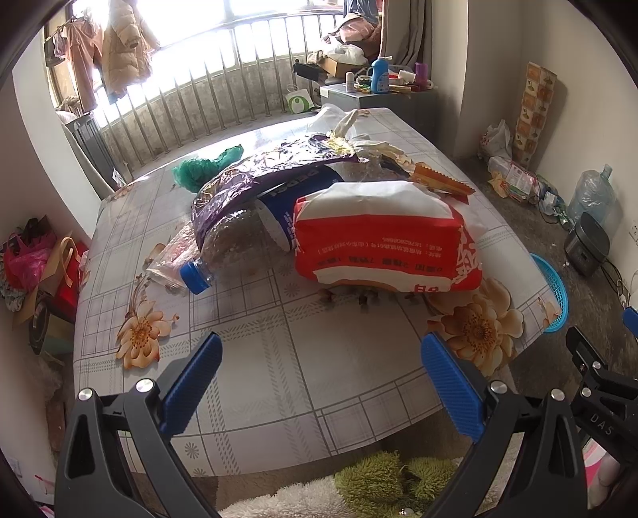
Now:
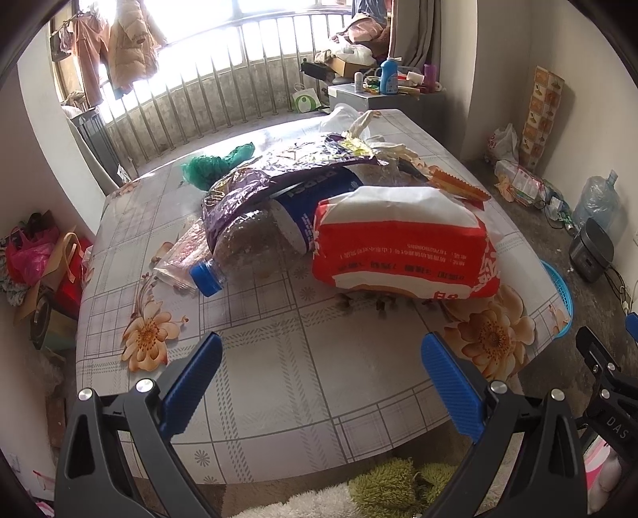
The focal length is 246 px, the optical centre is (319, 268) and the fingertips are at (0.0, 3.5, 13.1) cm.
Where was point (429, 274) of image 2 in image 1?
[406, 267]
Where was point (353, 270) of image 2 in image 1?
[333, 265]
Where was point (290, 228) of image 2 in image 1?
[273, 227]
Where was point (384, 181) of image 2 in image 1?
[367, 179]
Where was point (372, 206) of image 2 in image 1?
[344, 201]
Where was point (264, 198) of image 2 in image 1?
[250, 198]
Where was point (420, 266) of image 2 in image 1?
[397, 259]
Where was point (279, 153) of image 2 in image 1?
[264, 154]
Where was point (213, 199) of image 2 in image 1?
[202, 200]
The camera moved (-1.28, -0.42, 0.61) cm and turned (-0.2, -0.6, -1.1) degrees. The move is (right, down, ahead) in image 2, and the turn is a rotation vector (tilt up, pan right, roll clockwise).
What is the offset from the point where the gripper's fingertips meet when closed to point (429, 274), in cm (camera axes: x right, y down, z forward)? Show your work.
Same point in image 1: (406, 267)
Lens distortion: too large to triangulate
Depth by eye ~ 15.4 cm
Right of the camera ~ 7.4 cm
Down from the camera ~ 0.4 cm
Offset = (right, down, depth) - fingertips = (7.4, 0.4, 15.4) - (0.0, 3.5, 13.1) = (7.4, -3.1, 2.3) cm
Is that point where the fingertips would close? no
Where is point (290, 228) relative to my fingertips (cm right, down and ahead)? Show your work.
Same point in image 1: (273, 227)
Lens distortion: small
Without the rotation = (273, 227) rotated by (0.2, 0.6, 1.1) degrees = (276, 225)
Shift in x = 276 - 290 = -14 px
Pixels from centre = 276 - 319 = -43 px
Depth = (focal length * move right - pixels from centre * move ahead) / shift = (246 * (-1.28) - (-43) * 0.61) / (-14) = (-314.88 - (-26.23)) / (-14) = -288.65 / (-14) = 20.6 cm
Right of the camera = (x - centre x) * depth / focal length = (290 - 319) * 20.6 / 246 = -2.4 cm
Down from the camera = (y - centre y) * depth / focal length = (228 - 268) * 20.6 / 246 = -3.3 cm
Offset = (right, down, depth) - fingertips = (-2.4, -3.3, 20.6) - (0.0, 3.5, 13.1) = (-2.4, -6.8, 7.5) cm
Is that point where the fingertips would close? no
